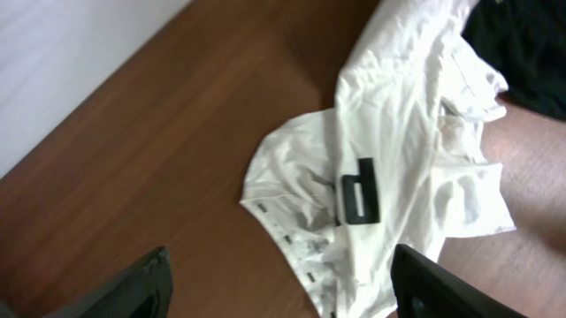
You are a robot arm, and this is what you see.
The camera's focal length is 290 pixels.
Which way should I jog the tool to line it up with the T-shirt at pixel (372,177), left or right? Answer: Right
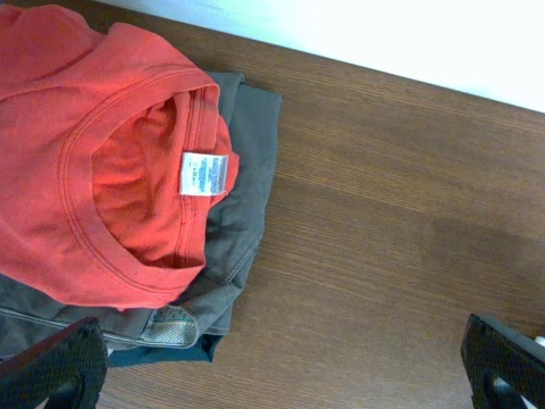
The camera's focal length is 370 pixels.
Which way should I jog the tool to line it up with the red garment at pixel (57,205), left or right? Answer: Left
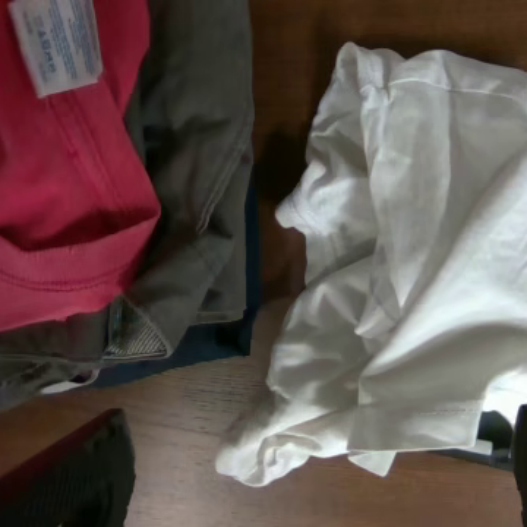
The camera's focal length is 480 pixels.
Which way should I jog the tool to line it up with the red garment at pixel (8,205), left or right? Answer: Left
